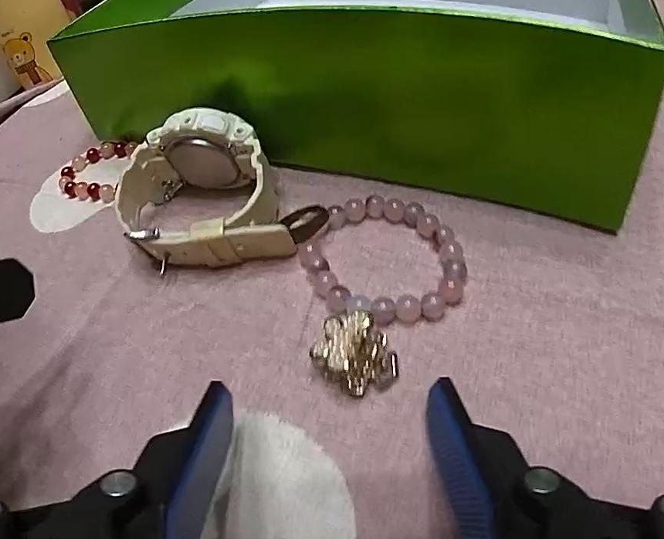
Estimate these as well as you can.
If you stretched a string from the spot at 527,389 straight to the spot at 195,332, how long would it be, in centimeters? Roughly 10.8 cm
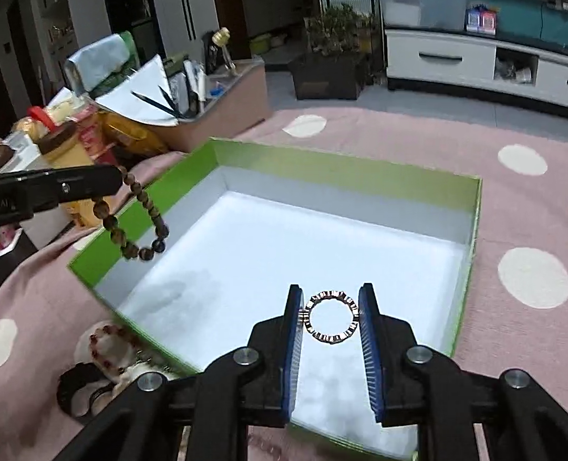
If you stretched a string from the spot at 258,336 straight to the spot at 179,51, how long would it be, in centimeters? Roughly 319.2 cm
